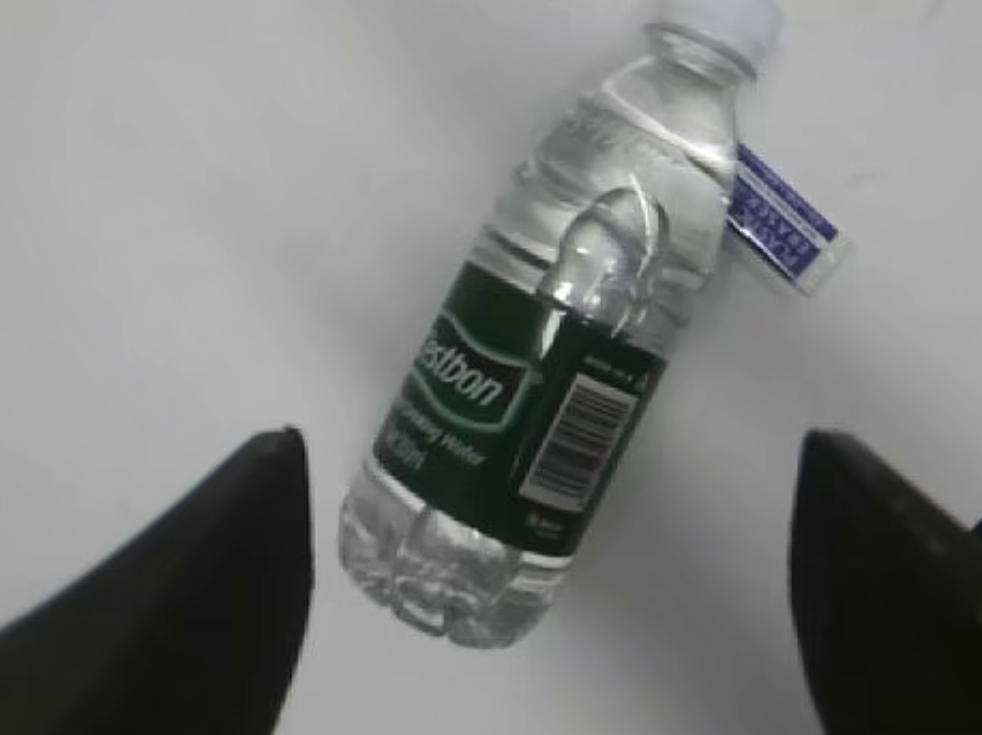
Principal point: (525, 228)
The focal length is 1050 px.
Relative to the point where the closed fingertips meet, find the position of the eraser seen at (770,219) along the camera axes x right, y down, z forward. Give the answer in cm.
[6.7, -3.3, 17.5]
